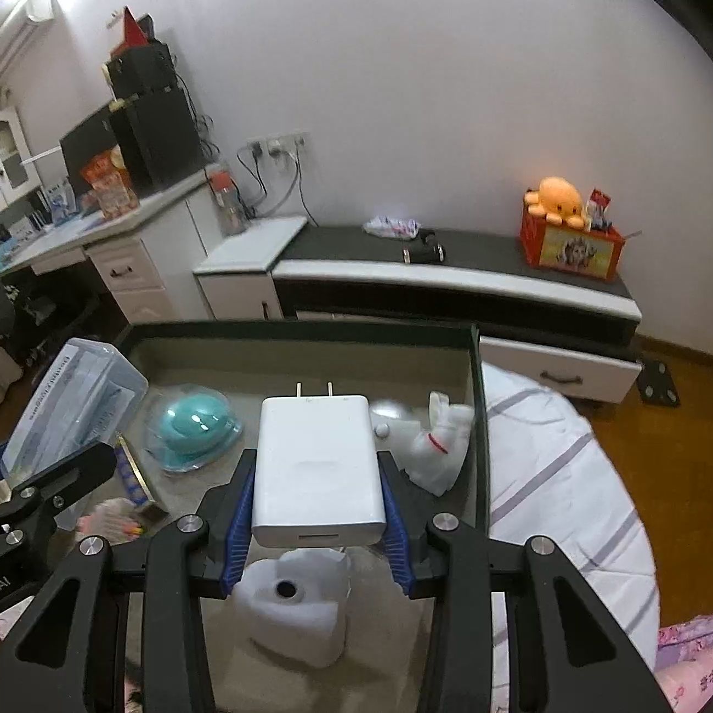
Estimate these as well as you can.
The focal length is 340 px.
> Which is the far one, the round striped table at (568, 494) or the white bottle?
the round striped table
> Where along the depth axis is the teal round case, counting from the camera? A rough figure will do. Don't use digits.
eight inches
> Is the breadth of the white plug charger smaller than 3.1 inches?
yes
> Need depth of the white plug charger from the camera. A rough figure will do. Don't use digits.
four inches
